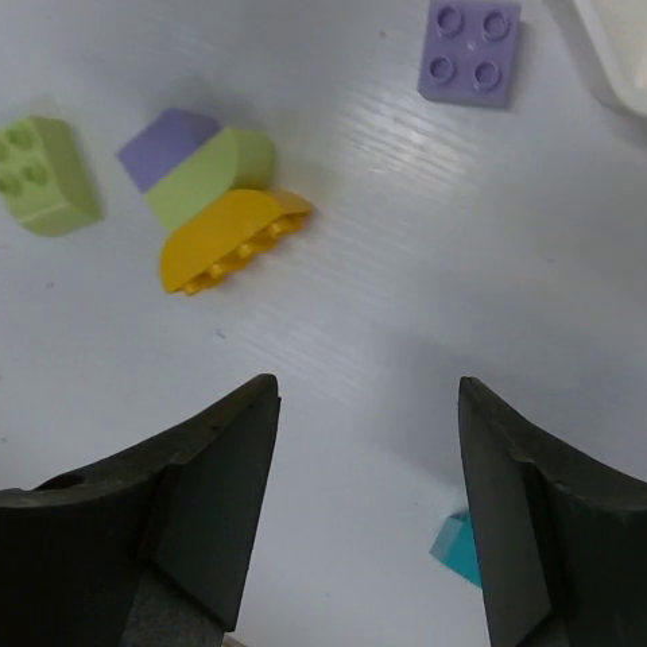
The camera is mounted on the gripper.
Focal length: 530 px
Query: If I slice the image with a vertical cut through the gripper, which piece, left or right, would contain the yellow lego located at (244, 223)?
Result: left
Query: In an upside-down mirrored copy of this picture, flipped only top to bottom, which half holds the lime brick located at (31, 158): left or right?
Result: left
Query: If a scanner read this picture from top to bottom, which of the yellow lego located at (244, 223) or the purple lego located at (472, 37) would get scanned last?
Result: the yellow lego
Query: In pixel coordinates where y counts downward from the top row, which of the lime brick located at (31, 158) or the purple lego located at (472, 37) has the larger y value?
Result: the lime brick
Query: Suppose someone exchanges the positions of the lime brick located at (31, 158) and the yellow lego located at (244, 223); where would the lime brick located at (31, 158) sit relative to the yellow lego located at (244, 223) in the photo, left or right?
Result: right
